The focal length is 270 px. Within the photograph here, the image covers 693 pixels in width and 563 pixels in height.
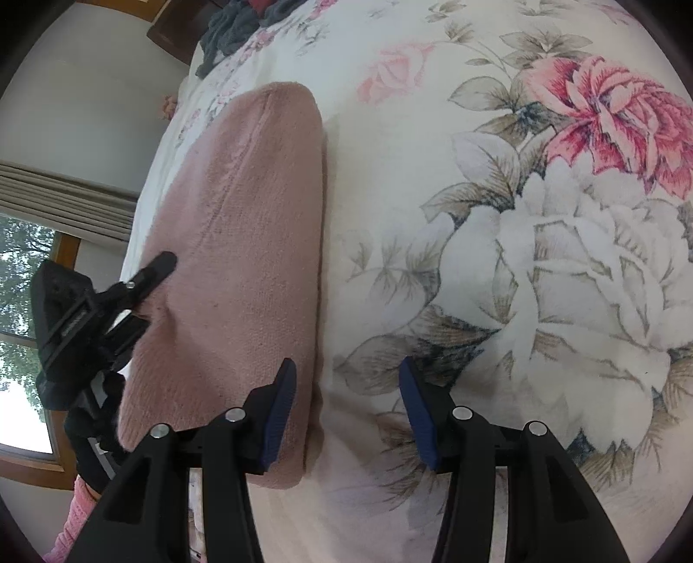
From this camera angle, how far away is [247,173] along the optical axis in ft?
0.470

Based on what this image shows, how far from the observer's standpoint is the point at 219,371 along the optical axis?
137mm

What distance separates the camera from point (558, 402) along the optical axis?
0.068 metres

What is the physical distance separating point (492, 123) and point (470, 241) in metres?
0.070

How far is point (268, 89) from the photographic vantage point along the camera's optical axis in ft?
0.454

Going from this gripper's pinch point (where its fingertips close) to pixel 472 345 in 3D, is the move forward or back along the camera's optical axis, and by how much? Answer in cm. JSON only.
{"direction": "back", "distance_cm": 2.8}

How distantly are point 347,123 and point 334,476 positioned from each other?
9.26 inches

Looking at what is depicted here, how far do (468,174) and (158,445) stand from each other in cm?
16.8

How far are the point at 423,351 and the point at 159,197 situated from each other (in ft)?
2.528

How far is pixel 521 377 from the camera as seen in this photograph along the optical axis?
0.265 ft

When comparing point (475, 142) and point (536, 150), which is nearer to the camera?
point (536, 150)

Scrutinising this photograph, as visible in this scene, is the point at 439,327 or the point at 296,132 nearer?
the point at 439,327

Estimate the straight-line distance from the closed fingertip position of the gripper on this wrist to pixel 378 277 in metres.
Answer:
0.047

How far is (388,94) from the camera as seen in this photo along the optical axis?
0.153 meters

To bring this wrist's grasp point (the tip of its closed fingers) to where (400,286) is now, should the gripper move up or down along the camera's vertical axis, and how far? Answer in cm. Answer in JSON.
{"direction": "up", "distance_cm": 4.0}

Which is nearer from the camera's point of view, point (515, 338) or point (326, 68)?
point (515, 338)

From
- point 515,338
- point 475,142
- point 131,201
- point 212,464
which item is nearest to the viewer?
point 212,464

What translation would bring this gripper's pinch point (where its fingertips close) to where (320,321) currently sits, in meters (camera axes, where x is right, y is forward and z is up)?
(-0.017, 0.026, 0.020)

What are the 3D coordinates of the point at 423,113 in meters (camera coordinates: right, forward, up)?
(0.048, 0.133, 0.113)

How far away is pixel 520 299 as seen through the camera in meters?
0.089

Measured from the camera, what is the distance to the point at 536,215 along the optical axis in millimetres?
89

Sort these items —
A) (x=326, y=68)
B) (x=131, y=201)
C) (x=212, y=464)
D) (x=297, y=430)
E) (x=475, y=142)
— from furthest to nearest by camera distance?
(x=131, y=201) → (x=326, y=68) → (x=297, y=430) → (x=475, y=142) → (x=212, y=464)

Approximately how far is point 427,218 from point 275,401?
10.7 centimetres

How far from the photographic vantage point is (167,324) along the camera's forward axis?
0.136 metres

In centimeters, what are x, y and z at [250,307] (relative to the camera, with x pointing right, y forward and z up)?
(-5.3, 14.0, -0.7)

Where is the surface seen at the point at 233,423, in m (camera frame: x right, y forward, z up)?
(-0.035, 0.070, -0.040)

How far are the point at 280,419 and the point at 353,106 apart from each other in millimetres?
214
